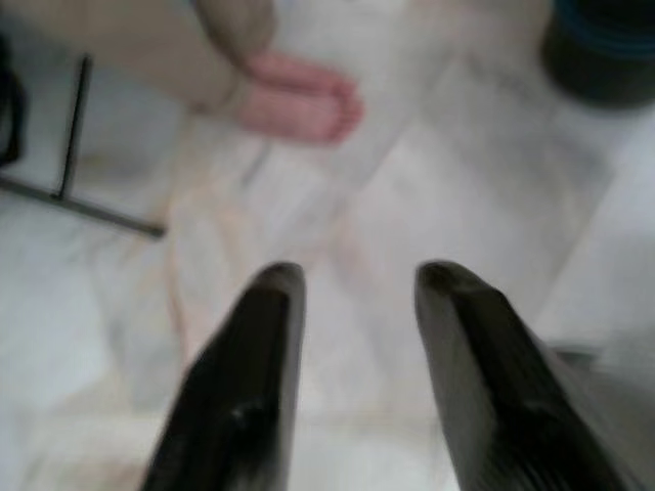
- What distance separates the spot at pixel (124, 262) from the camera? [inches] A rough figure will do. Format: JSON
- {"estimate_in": 31}
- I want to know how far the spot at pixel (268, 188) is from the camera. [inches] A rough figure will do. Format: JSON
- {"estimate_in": 30}
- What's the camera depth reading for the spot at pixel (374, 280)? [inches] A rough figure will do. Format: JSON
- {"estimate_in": 27}
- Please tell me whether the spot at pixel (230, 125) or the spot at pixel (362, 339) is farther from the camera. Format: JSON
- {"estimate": "spot at pixel (230, 125)"}
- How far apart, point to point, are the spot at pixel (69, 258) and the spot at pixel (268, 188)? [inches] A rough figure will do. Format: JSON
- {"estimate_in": 17}
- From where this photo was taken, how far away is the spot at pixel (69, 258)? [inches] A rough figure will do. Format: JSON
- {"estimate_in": 32}
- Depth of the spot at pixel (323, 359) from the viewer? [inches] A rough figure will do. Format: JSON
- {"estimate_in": 26}
